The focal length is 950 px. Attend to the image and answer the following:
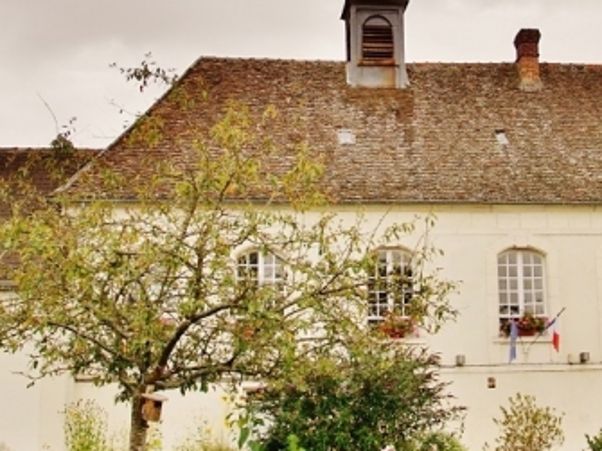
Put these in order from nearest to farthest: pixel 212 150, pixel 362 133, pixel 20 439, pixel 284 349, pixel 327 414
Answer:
pixel 284 349
pixel 212 150
pixel 327 414
pixel 20 439
pixel 362 133

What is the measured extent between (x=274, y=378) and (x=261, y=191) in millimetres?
3147

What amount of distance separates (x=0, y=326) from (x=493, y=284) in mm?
12452

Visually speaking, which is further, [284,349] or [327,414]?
[327,414]

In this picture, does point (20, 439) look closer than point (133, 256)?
No

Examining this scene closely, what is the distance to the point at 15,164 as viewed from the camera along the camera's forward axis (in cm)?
2097

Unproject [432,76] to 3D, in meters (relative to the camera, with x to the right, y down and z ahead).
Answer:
(3.06, -3.50, 22.44)

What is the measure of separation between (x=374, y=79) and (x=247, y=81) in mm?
2992

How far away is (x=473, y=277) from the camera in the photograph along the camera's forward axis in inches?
749

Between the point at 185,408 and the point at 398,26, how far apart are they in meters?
10.3

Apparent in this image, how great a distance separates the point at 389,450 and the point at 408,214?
5.83 m

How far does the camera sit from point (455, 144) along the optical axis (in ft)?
67.0

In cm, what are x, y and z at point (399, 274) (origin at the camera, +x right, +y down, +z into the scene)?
(95, 46, 937)

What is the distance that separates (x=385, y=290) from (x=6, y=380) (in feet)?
34.5

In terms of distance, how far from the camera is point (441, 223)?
62.4 feet

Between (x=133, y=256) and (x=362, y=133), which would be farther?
(x=362, y=133)

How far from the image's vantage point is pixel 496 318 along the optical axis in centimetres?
1897

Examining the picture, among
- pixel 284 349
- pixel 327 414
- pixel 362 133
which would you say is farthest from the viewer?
pixel 362 133

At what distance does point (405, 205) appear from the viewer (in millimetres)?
18623

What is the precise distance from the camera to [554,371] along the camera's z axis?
18892 mm

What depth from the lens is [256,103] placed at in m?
20.7

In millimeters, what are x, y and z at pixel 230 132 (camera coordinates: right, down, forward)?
(-633, -842, 8530)

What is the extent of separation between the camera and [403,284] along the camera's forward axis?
9359mm
